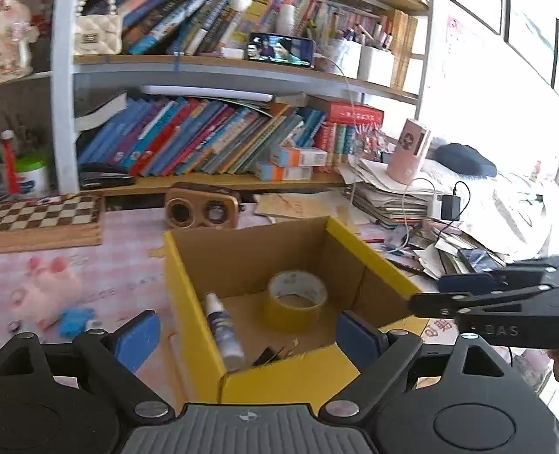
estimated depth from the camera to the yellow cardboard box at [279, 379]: 232mm
